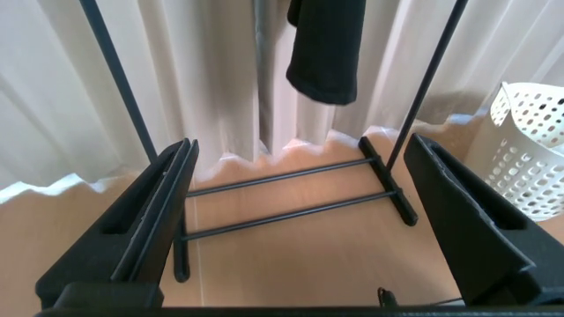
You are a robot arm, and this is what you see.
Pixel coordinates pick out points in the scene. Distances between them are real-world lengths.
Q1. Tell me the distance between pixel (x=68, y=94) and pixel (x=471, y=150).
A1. Estimated: 130 cm.

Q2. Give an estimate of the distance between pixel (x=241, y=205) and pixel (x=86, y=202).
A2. Roughly 56 cm in a straight line.

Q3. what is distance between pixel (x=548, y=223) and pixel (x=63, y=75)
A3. That's roughly 157 cm.

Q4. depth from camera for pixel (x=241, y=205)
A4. It's roughly 103 cm from the lens.

